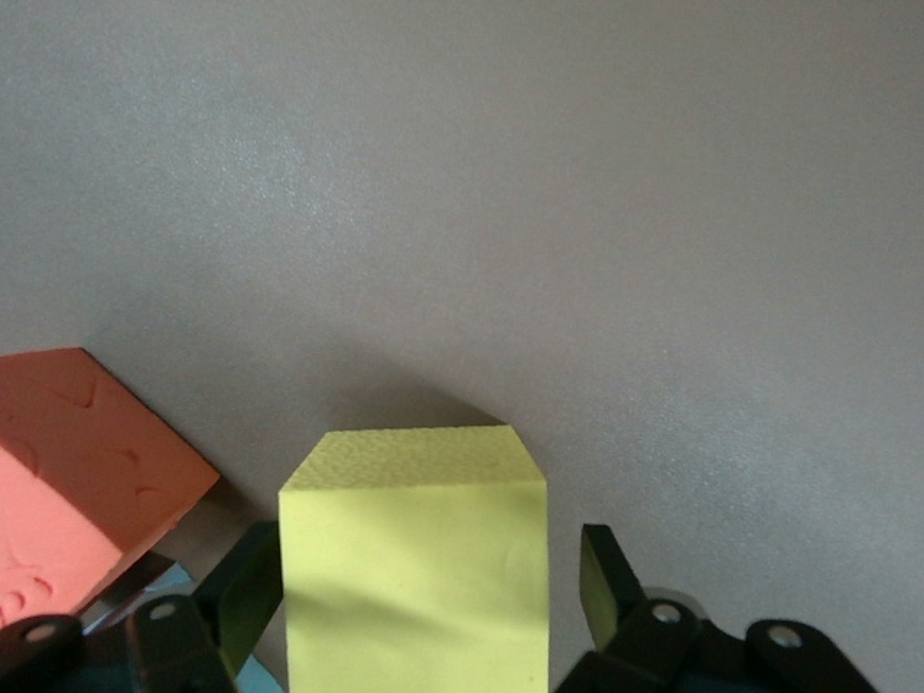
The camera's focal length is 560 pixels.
Asked to hand over the right-hand one of the two as seen in the picture, which would you give, the yellow block near (415,540) or the orange block near (101,477)? Answer: The yellow block.
The orange block near (101,477) would linger in the frame longest under a pan in which direction, right or left? Answer: Left.
